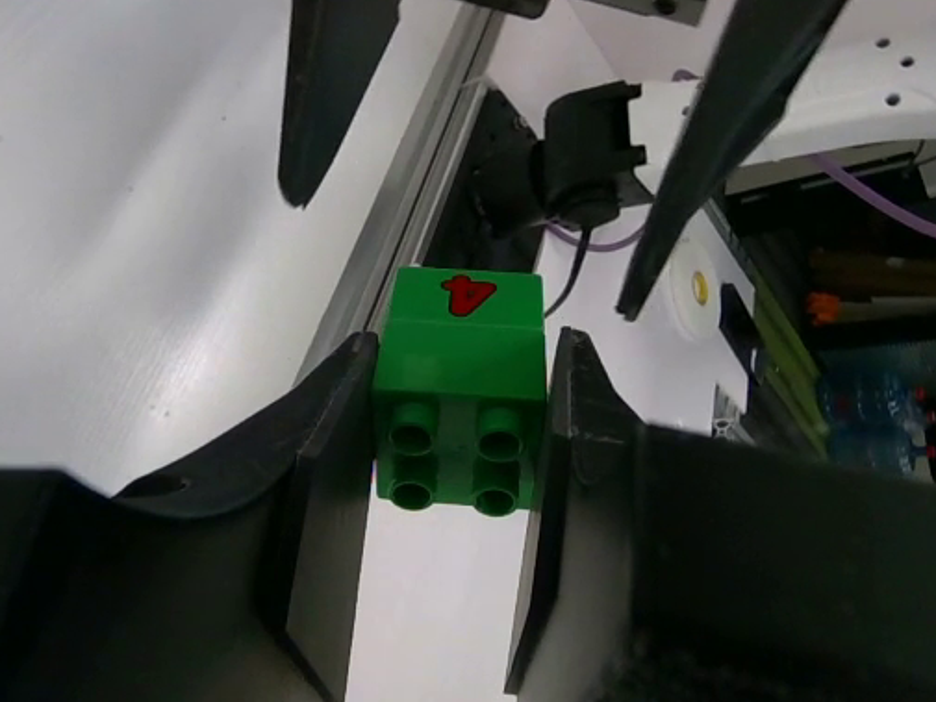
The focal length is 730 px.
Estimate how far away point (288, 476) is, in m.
0.08
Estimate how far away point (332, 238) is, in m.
0.47
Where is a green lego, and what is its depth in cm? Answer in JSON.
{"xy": [462, 356], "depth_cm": 13.8}
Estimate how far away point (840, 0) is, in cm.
13.6
